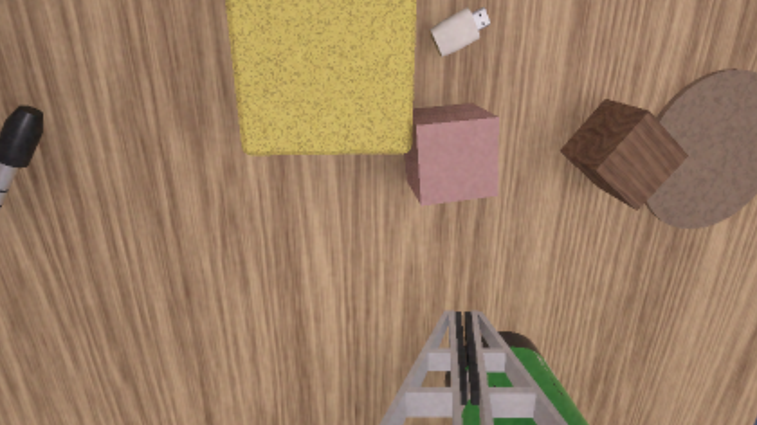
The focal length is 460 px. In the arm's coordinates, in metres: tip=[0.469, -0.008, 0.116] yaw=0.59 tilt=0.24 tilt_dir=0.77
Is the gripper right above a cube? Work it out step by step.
Cube: at (453, 153)
Spot straight below the gripper: (416, 223)
Offset right in the picture ≈ 0.009 m
Offset up in the picture ≈ 0.046 m
Picture right, in the arm's axes = (cos(yaw), sin(yaw)) = (cos(0.59), sin(0.59)) = (0.831, 0.556)
Picture up, in the arm's axes = (-sin(yaw), cos(yaw)) = (-0.556, 0.831)
Move = offset right × picture right + offset up × picture up = 0.009 × (0.831, 0.556) + 0.046 × (-0.556, 0.831) = (-0.018, 0.043) m
Goal = tip + move = (0.469, -0.008) + (-0.018, 0.043) = (0.451, 0.035) m
Distance to move = √((-0.018)² + 0.043²) = 0.047 m
Lined up (within 0.02 m)? 0.047 ≥ 0.02, so no
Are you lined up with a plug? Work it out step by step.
Plug: at (458, 31)
Spot straight below the gripper: (416, 223)
Offset right in the picture ≈ 0.018 m
Offset up in the picture ≈ 0.091 m
Picture right, in the arm's axes = (cos(yaw), sin(yaw)) = (cos(0.59), sin(0.59)) = (0.831, 0.556)
Picture up, in the arm's axes = (-sin(yaw), cos(yaw)) = (-0.556, 0.831)
Move = offset right × picture right + offset up × picture up = 0.018 × (0.831, 0.556) + 0.091 × (-0.556, 0.831) = (-0.036, 0.086) m
Goal = tip + move = (0.469, -0.008) + (-0.036, 0.086) = (0.433, 0.078) m
Distance to move = √((-0.036)² + 0.086²) = 0.093 m
Lined up (within 0.02 m)? 0.093 ≥ 0.02, so no
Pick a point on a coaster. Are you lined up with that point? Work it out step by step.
Coaster: at (720, 146)
Spot straight below the gripper: (416, 223)
Offset right in the picture ≈ 0.173 m
Offset up in the picture ≈ 0.031 m
Picture right, in the arm's axes = (cos(yaw), sin(yaw)) = (cos(0.59), sin(0.59)) = (0.831, 0.556)
Picture up, in the arm's axes = (-sin(yaw), cos(yaw)) = (-0.556, 0.831)
Move = offset right × picture right + offset up × picture up = 0.173 × (0.831, 0.556) + 0.031 × (-0.556, 0.831) = (0.127, 0.122) m
Goal = tip + move = (0.469, -0.008) + (0.127, 0.122) = (0.596, 0.114) m
Distance to move = √(0.127² + 0.122²) = 0.176 m
Lined up (within 0.02 m)? 0.176 ≥ 0.02, so no
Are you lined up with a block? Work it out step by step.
Block: at (624, 152)
Spot straight below the gripper: (416, 223)
Offset right in the picture ≈ 0.090 m
Offset up in the picture ≈ 0.041 m
Picture right, in the arm's axes = (cos(yaw), sin(yaw)) = (cos(0.59), sin(0.59)) = (0.831, 0.556)
Picture up, in the arm's axes = (-sin(yaw), cos(yaw)) = (-0.556, 0.831)
Move = offset right × picture right + offset up × picture up = 0.090 × (0.831, 0.556) + 0.041 × (-0.556, 0.831) = (0.052, 0.084) m
Goal = tip + move = (0.469, -0.008) + (0.052, 0.084) = (0.521, 0.076) m
Distance to move = √(0.052² + 0.084²) = 0.099 m
Lined up (within 0.02 m)? 0.099 ≥ 0.02, so no
